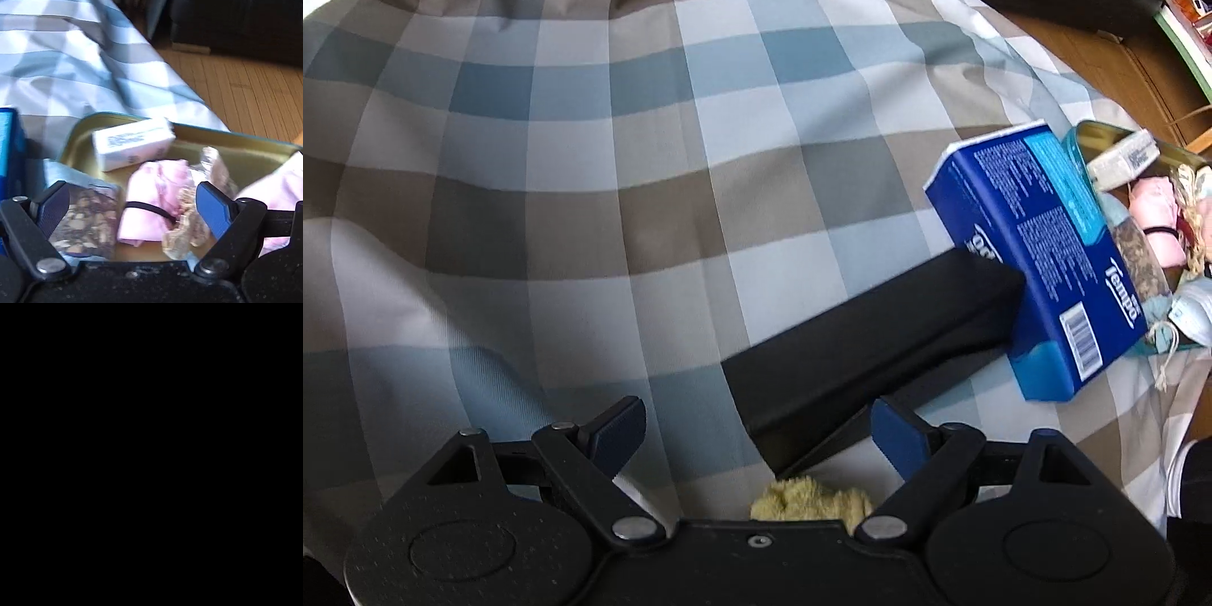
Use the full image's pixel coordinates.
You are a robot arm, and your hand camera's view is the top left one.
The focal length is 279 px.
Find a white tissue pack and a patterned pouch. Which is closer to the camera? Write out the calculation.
White tissue pack: at (133, 141), depth: about 26.2 cm
Patterned pouch: at (86, 219), depth: about 22.1 cm
Depths: 22.1 < 26.2
Answer: patterned pouch
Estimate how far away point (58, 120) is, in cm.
32.7
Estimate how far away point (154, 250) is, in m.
0.239
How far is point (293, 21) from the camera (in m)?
0.865
